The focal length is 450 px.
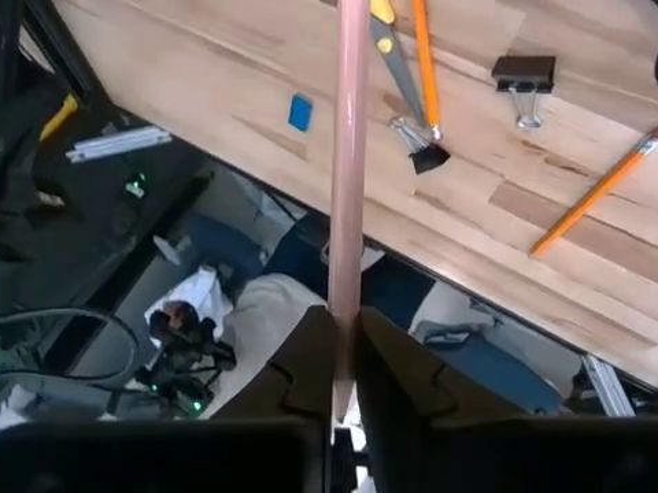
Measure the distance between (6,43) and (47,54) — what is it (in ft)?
0.32

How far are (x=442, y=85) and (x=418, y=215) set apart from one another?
180 mm

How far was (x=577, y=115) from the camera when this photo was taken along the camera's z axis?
0.29 meters

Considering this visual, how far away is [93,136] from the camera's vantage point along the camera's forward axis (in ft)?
2.15

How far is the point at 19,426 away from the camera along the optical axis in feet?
0.11

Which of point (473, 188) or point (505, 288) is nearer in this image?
point (473, 188)

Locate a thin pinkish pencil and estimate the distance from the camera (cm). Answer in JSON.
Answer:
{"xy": [344, 163], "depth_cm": 9.5}

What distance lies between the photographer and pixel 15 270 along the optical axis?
0.925ft

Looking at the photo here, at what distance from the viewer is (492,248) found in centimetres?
46.0

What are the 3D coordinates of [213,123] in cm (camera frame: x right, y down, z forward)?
(-14.5, -15.3, 54.7)

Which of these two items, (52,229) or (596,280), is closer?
(52,229)

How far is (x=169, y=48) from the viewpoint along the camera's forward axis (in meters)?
0.46

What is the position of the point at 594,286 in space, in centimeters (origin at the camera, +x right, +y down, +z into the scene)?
(24.9, 3.8, 43.0)

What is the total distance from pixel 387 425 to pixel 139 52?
1.784ft

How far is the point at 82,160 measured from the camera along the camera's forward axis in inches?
26.24

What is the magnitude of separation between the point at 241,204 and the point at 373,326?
2651 mm

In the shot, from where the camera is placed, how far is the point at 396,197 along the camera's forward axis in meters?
0.47

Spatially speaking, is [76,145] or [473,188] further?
[76,145]
